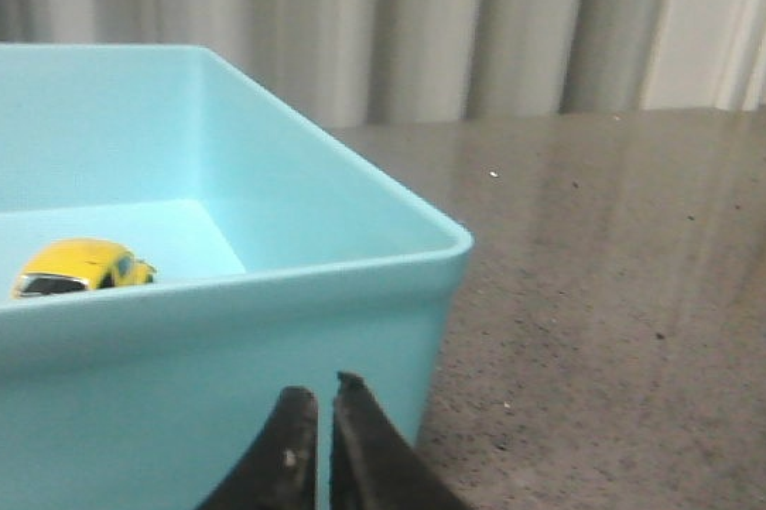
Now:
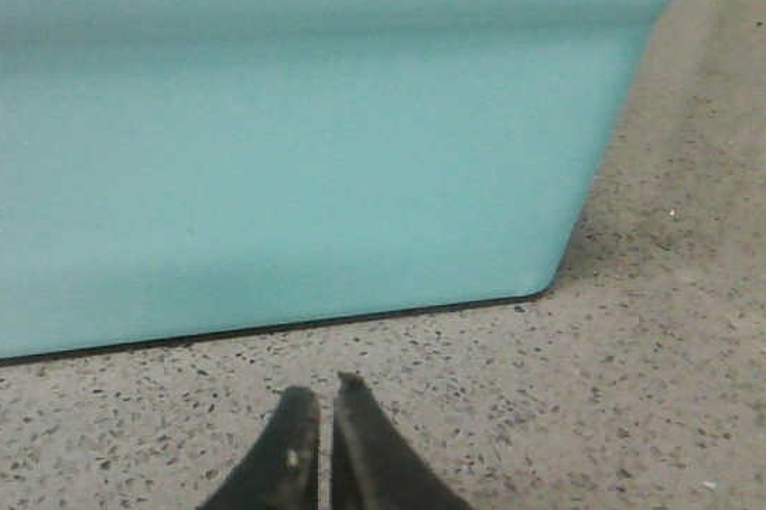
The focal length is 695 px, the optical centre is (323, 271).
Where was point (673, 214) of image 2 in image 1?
[507, 406]
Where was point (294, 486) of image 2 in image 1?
on the gripper
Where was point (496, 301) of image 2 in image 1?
out of view
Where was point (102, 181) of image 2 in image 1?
out of view
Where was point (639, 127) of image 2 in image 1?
[475, 309]
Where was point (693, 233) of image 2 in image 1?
[524, 428]
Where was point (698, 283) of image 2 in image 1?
[531, 486]
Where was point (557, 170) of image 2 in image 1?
hidden
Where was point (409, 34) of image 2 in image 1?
[235, 333]
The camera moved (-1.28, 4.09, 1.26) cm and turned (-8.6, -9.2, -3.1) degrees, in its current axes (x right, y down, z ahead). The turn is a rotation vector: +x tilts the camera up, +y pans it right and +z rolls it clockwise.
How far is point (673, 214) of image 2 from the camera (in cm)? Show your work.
Same point in image 1: (507, 406)
Lens distortion: small
With the camera's turn undone = (507, 406) rotated by (8.6, 9.2, 3.1) degrees = (623, 318)
Disparity in y = 318 - 214 = 104 px
Pixels from centre = 318 - 271 = 47 px
Depth = (focal length * move down - pixels from centre * move ahead) / disparity = (695 * 4.09 - 47 * 1.26) / 104 = (2842.55 - 59.22) / 104 = 2783.33 / 104 = 26.8 cm
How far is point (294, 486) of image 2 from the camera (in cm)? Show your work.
Same point in image 1: it moves with the camera, so can't triangulate
Depth by eye ≈ 7.9 cm
